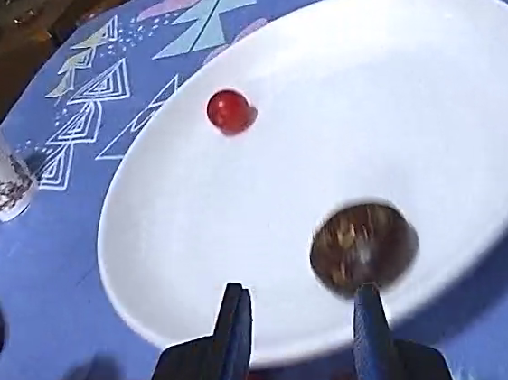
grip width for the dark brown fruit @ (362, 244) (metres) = 0.042
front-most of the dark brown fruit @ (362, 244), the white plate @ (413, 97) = dark brown fruit
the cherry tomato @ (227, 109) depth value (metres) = 0.350
